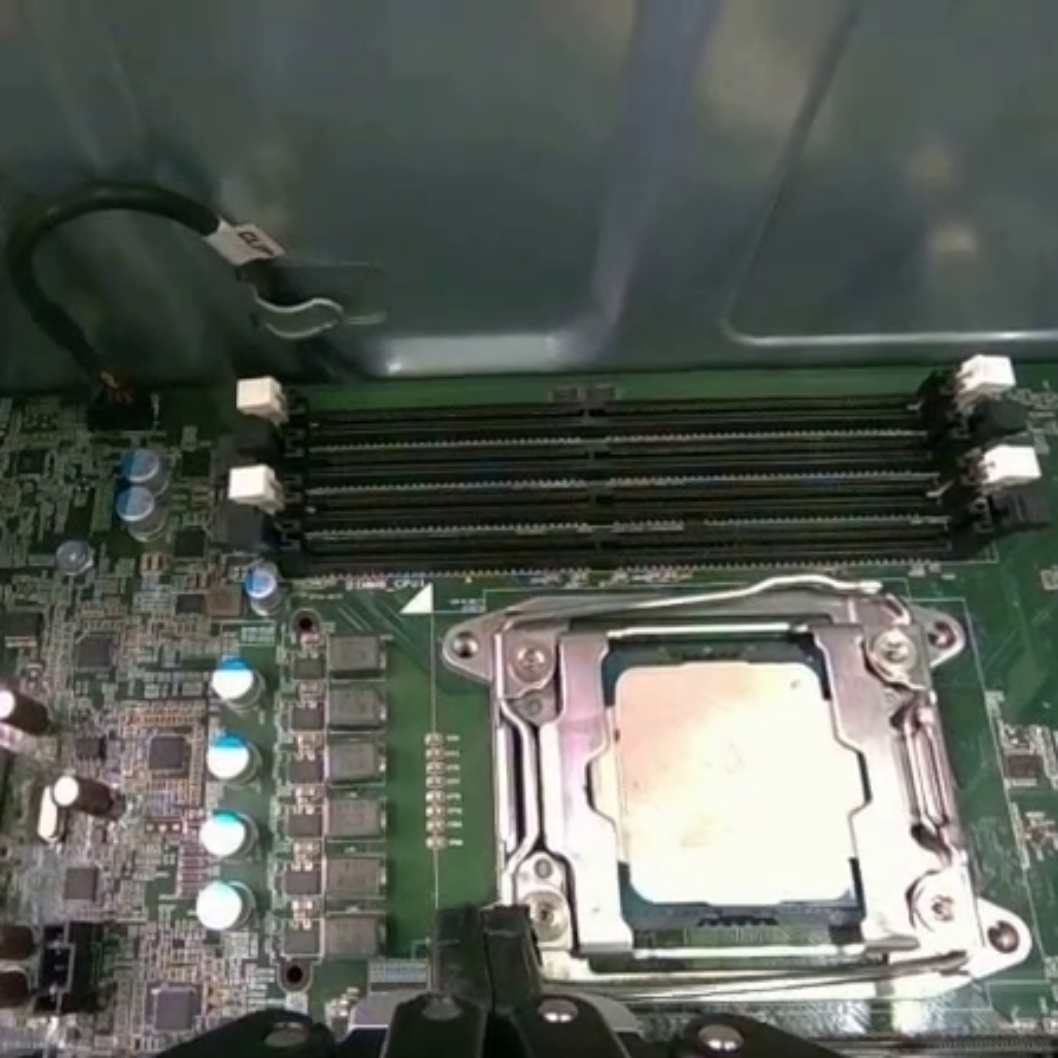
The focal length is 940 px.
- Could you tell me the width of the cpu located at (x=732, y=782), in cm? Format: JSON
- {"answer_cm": 4.9}
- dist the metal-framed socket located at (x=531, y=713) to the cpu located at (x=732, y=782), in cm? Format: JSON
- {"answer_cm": 3.9}
